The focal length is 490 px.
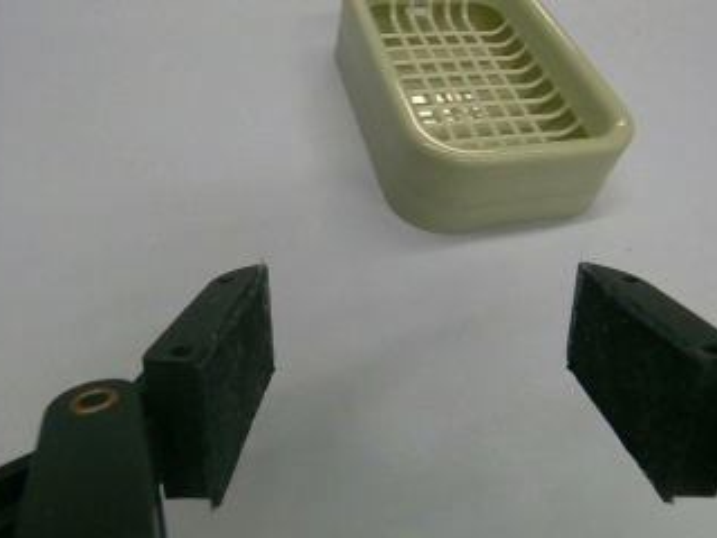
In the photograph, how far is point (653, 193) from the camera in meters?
0.192

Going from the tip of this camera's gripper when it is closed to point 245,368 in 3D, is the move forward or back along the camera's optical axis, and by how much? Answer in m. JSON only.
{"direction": "back", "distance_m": 0.029}

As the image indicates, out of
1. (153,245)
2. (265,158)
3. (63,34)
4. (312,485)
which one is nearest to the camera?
(312,485)

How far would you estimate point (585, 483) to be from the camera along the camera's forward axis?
12.6cm

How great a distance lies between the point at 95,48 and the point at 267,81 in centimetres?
7.4

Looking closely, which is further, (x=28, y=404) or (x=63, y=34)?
(x=63, y=34)

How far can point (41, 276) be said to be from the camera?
5.67 inches

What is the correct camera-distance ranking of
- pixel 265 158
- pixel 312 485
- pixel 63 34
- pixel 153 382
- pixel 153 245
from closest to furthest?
1. pixel 153 382
2. pixel 312 485
3. pixel 153 245
4. pixel 265 158
5. pixel 63 34

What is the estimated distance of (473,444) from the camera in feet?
0.424

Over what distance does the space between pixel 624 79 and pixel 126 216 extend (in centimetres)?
23.4

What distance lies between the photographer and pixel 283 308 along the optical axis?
0.481 feet

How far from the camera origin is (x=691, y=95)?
0.769ft

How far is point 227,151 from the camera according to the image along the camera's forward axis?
0.180 metres

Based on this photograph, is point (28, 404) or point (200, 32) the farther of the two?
point (200, 32)

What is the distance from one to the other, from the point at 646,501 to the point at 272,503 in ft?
0.318

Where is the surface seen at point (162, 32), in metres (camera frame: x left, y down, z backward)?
(0.087, -0.105, -0.217)

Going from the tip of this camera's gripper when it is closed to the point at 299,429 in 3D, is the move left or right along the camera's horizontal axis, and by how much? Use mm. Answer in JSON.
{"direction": "left", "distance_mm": 29}

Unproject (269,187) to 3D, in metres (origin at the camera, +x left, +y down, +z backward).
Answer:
(0.031, -0.029, -0.173)

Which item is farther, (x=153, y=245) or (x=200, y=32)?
(x=200, y=32)

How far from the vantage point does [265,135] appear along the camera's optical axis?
7.36 inches

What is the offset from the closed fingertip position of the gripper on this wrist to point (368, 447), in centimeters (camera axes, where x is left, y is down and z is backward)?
(1.1, 4.0, -1.4)

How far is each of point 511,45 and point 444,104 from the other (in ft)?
0.186

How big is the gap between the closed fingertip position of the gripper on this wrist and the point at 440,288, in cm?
4.6

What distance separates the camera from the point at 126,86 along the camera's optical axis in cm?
19.4

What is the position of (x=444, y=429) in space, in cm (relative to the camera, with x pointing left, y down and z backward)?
(-2.3, 4.3, -13.1)

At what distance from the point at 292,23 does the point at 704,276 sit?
206 mm

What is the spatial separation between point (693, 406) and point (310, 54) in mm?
203
